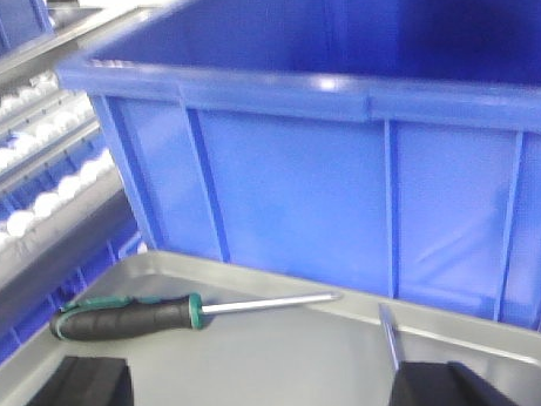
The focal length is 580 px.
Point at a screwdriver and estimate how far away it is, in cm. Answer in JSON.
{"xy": [109, 318], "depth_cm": 40.4}
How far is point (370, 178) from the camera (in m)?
0.34
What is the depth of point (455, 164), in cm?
31.3
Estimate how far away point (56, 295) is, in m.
0.52
